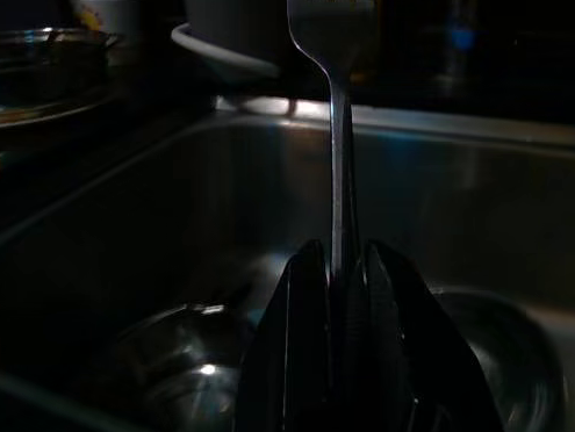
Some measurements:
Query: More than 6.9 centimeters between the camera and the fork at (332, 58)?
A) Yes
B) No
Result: A
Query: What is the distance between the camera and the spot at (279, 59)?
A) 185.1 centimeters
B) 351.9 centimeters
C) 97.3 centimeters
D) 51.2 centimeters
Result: D
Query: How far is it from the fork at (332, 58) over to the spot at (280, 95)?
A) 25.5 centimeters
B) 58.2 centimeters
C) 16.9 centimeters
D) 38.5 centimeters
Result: D
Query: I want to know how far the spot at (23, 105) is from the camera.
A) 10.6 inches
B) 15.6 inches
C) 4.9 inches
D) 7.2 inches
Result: B
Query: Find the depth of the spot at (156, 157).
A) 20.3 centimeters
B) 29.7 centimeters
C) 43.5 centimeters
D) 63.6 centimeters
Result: C
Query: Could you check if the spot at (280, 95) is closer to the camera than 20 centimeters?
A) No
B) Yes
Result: A
